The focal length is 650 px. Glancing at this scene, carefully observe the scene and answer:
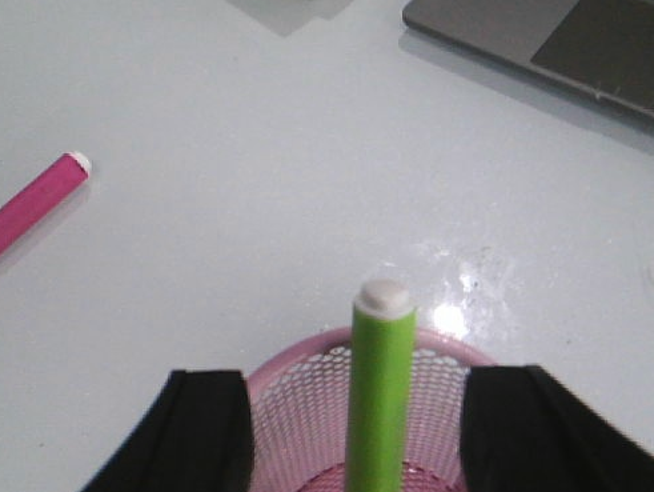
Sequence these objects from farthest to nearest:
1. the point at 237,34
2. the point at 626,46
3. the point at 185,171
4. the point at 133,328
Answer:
the point at 237,34 > the point at 626,46 > the point at 185,171 > the point at 133,328

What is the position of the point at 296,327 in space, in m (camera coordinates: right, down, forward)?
(-0.013, 0.035, 0.284)

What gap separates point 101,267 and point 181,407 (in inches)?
8.78

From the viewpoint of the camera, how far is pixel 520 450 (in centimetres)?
9.1

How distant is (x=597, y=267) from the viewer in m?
0.293

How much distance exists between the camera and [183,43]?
1.307 feet

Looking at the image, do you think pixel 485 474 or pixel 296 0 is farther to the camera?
pixel 296 0

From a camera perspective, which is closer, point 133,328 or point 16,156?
point 133,328

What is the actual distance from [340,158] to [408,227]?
0.056 m

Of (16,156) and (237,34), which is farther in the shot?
(237,34)

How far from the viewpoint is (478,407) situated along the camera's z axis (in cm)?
10.1

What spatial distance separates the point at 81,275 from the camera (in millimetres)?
305

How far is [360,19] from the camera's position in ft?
1.323

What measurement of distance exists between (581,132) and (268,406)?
0.247 meters

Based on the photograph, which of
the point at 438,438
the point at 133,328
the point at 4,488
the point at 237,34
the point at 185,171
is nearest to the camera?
the point at 438,438

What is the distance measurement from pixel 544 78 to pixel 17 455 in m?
0.308

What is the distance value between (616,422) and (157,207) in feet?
0.740

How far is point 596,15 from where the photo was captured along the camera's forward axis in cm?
37.9

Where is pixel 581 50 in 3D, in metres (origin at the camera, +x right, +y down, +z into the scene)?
(0.141, -0.109, 0.363)

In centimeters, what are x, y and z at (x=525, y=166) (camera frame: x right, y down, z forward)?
(10.0, -4.0, 32.9)

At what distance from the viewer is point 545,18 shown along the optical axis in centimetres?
38.1

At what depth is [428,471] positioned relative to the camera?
220 mm

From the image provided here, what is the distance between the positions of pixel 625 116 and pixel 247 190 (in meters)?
0.202
